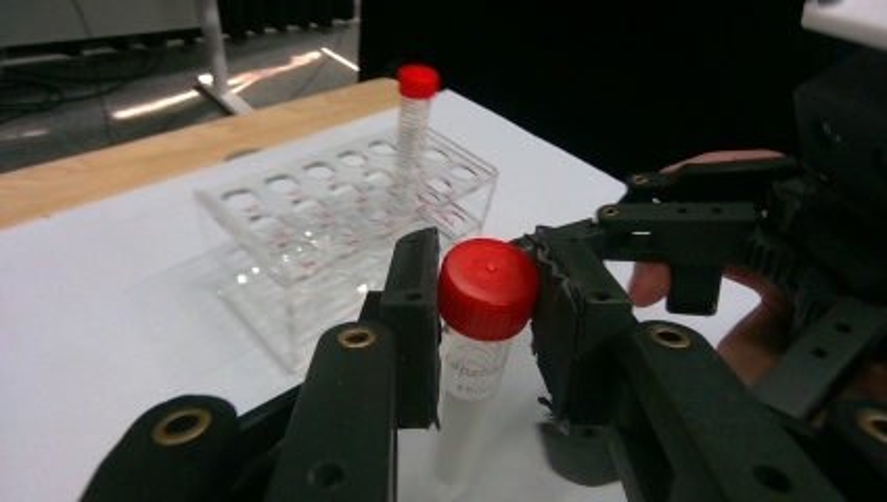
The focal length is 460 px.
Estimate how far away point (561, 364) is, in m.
0.073
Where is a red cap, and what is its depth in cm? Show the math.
Location: (488, 283)
Edges: (487, 239), (487, 339)
Span in pixels = 339 - 239 = 100 px
Physical span: about 1.9 cm
Distance = focal length * physical span / span in pixels = 460 * 1.9 / 100 = 8.7 cm
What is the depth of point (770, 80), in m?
0.729
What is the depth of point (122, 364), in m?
0.229
